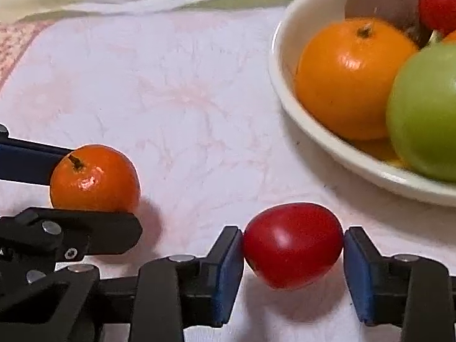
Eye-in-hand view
Question: In this photo, which edge of the small mandarin near x=94, y=179 faces toward the small red tomato-like fruit near x=293, y=243: left or right?
(A) left
(B) right
Answer: B

Question: If the cream bowl near x=407, y=181 were knocked straight sideways toward the farther of the photo's left and right edges, which edge would it head for, left or right?
(A) right
(B) left
Answer: B

Question: With the origin at the small red tomato-like fruit near x=293, y=243 and x increasing to the left in the image, is the small mandarin near x=94, y=179's x coordinate positive or negative?
(A) positive
(B) negative
Answer: A

